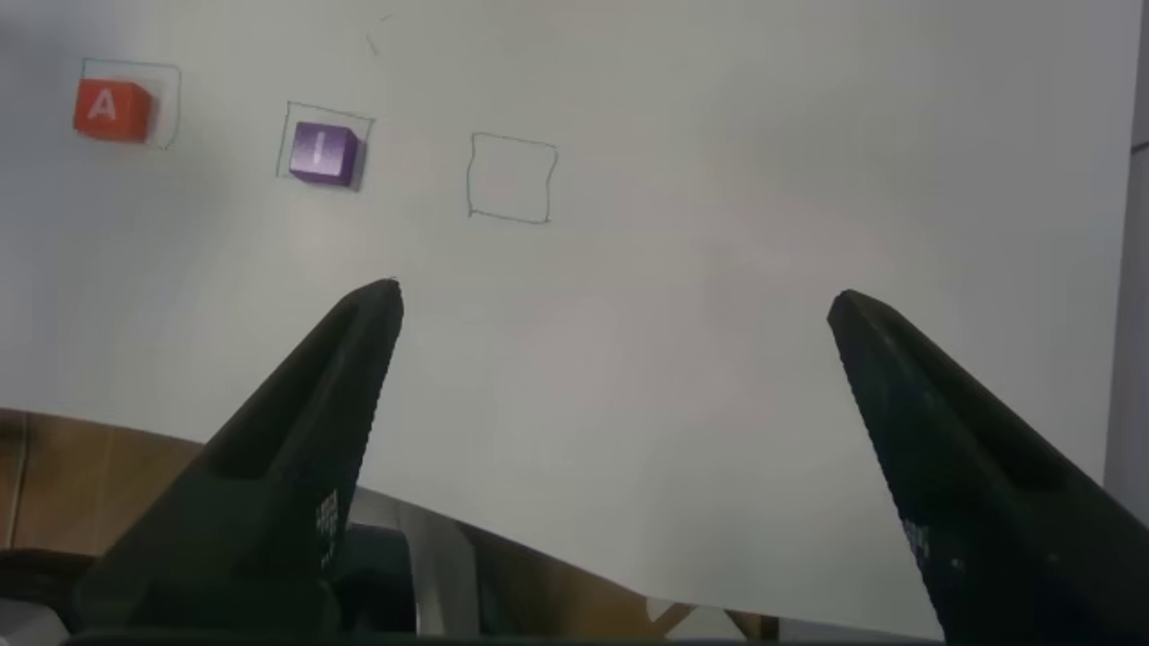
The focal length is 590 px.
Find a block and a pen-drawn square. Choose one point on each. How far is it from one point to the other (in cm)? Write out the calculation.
Block: at (114, 101), depth ≈ 32.2 cm
Pen-drawn square: at (512, 162), depth ≈ 34.0 cm
Offset in the image plane ≈ 22.3 cm
Depth offset = 34.0 - 32.2 = 1.8 cm
Straight-line distance = √(offset in the image plane² + depth offset²) = √(22.3² + 1.8²) = 22.4 cm
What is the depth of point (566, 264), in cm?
33.6
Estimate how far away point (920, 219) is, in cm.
34.0
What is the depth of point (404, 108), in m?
0.341
